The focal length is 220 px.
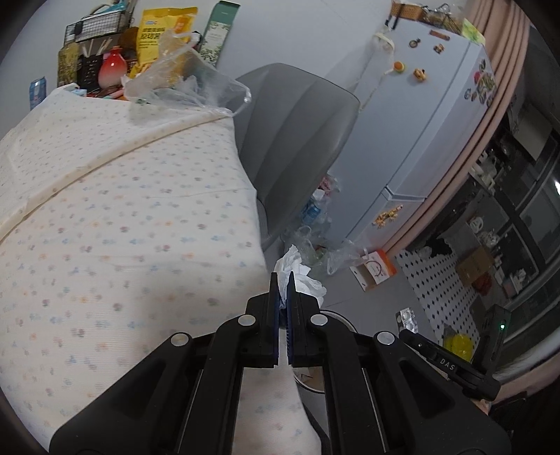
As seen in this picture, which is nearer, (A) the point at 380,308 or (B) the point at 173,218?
(B) the point at 173,218

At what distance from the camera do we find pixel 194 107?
1.339 feet

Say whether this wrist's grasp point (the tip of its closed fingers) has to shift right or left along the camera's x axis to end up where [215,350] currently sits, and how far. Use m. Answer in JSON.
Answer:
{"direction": "left", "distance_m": 0.020}

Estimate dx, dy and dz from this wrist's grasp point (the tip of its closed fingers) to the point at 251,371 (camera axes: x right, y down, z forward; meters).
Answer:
(-0.023, 0.086, 0.015)

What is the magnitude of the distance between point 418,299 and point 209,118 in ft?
5.550

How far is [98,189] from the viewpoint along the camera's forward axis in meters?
0.200

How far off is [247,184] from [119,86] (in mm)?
581

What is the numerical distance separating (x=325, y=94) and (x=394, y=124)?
44.5cm

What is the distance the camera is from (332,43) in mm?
732

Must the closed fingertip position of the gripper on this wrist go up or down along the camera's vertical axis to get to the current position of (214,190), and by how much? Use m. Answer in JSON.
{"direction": "up", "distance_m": 0.080}

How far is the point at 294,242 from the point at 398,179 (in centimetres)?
56.1

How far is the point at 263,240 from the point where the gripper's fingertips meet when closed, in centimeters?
50.8

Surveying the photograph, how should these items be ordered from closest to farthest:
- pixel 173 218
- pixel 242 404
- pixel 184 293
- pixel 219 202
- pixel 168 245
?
pixel 242 404 → pixel 184 293 → pixel 168 245 → pixel 173 218 → pixel 219 202

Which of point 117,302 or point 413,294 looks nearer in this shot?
point 117,302

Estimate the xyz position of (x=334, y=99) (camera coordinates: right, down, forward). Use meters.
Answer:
(0.158, -0.358, 0.530)

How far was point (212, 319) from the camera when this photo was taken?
16.6 cm

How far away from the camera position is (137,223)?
0.197 meters

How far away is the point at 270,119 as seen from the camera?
2.142 ft

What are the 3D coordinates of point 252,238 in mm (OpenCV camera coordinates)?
(-31, 16, 244)

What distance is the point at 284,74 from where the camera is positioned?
605 millimetres

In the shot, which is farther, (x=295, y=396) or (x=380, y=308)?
(x=380, y=308)

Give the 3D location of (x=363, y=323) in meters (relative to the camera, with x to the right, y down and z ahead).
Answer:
(0.468, 0.555, 1.043)

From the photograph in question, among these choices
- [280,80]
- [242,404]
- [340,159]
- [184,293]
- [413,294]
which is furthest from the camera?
[413,294]

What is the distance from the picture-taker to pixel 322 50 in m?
0.756

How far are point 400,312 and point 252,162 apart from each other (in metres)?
0.647

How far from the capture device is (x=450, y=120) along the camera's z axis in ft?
1.919

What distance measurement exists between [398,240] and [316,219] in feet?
2.171
